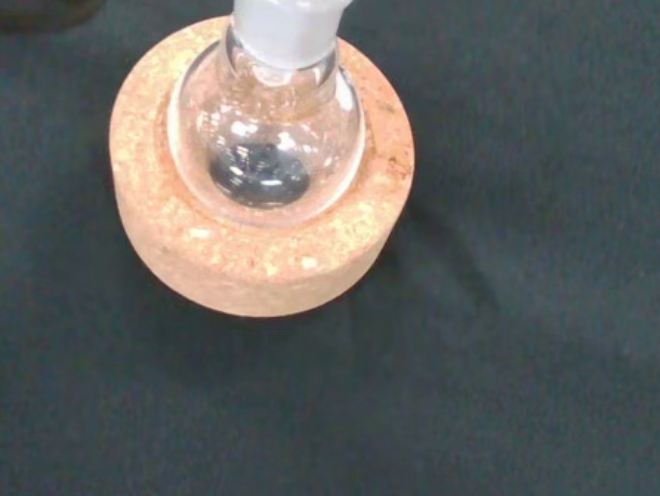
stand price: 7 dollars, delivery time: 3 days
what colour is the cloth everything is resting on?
it's a dark blue-grey, close to black.
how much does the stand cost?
the stand costs 7 dollars.
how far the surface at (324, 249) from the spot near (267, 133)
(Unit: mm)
32
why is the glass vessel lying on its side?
it isn't on its side, it's sitting upright in its holder.
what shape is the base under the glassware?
it's round, like a thick ring.
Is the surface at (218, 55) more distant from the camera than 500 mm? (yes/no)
No
